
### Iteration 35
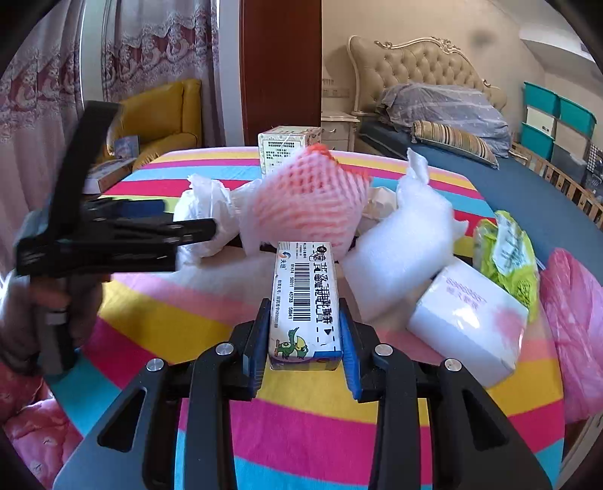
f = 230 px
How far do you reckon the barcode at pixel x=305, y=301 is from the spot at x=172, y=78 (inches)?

about 79.6 inches

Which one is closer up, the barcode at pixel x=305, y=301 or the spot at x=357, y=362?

the spot at x=357, y=362

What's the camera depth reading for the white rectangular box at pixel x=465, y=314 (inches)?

about 4.9 inches

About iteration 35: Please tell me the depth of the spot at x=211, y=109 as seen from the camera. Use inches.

about 56.1 inches

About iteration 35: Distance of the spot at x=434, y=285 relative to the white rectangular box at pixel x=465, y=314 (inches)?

about 1.3 inches


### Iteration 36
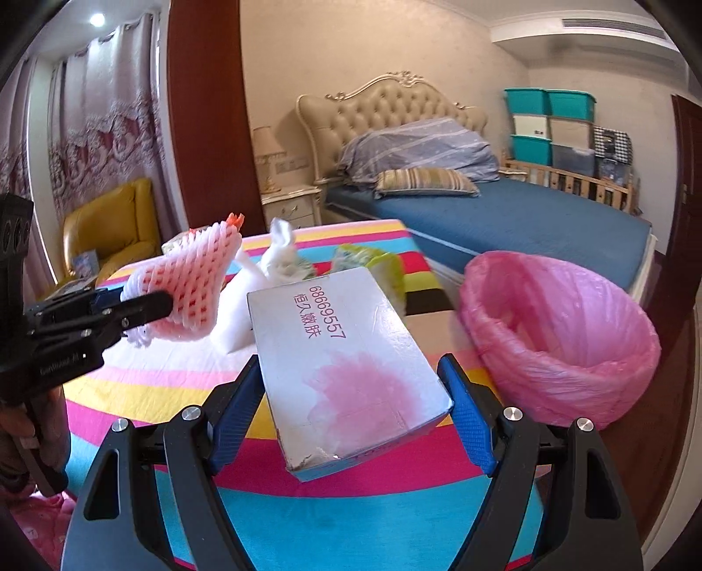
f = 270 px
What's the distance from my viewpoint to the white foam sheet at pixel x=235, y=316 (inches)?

about 9.1 inches

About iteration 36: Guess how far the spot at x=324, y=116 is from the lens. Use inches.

about 68.2 inches

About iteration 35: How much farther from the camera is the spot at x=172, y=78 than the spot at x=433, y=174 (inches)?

about 32.3 inches

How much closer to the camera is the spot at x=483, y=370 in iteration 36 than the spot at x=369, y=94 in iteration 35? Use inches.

53.9 inches

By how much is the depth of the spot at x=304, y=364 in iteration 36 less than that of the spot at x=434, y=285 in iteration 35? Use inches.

1.7 inches

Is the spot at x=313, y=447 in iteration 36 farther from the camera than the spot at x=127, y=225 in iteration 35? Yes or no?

no

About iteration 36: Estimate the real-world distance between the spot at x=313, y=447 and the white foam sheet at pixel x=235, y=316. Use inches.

about 7.1 inches

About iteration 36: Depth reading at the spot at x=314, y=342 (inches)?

about 4.3 inches

